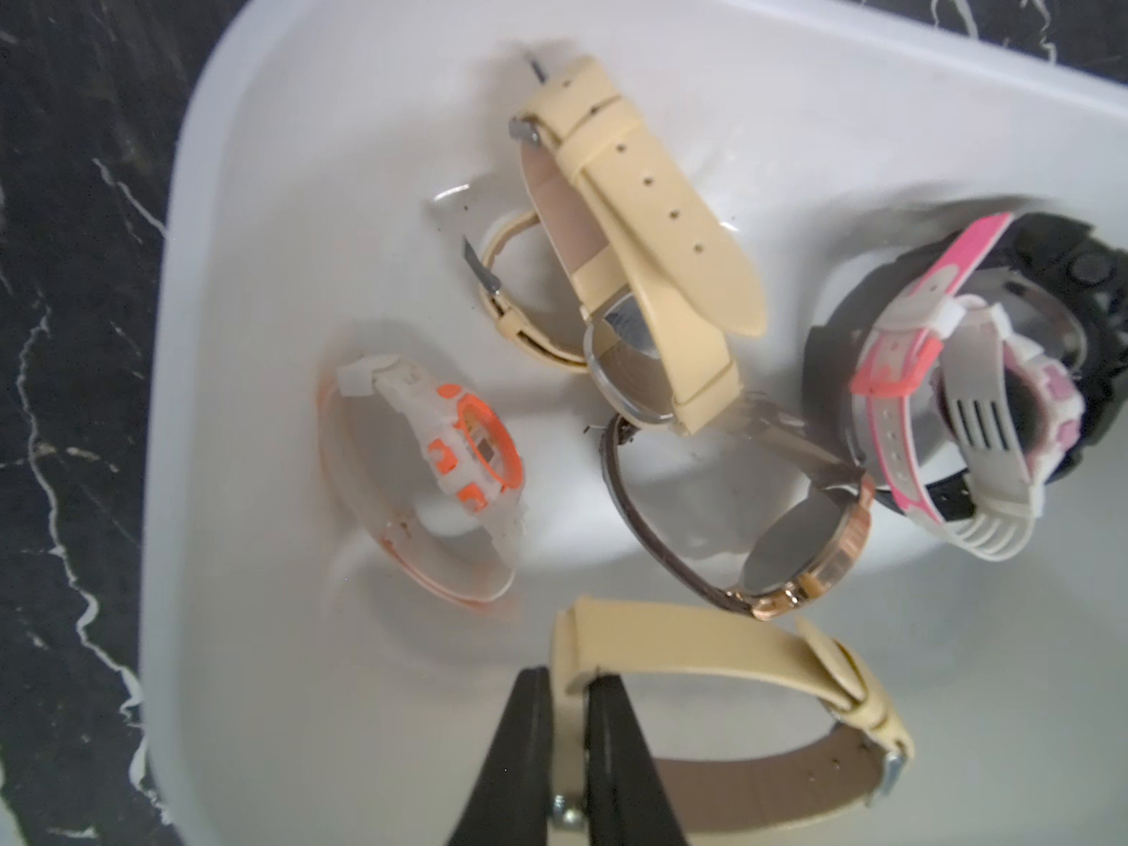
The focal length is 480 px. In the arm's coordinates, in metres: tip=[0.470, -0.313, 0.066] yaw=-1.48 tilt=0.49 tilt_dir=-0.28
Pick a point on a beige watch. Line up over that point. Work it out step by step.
Beige watch: pixel (661, 274)
Going straight down, the gripper lands at: (542, 602)
Gap right in the picture ≈ 0.015 m
Gap up in the picture ≈ 0.075 m
Picture right, in the arm's axes = (cos(yaw), sin(yaw)) = (cos(-1.48), sin(-1.48)) = (0.091, -0.996)
Picture up, in the arm's axes = (-sin(yaw), cos(yaw)) = (0.996, 0.091)
Move = gap right × picture right + gap up × picture up = 0.015 × (0.091, -0.996) + 0.075 × (0.996, 0.091) = (0.076, -0.008) m
New position = tip + move = (0.470, -0.313) + (0.076, -0.008) = (0.546, -0.321) m
Distance to move = √(0.076² + (-0.008)²) = 0.076 m
Lined up to begin with (within 0.02 m)? 0.076 ≥ 0.02, so no
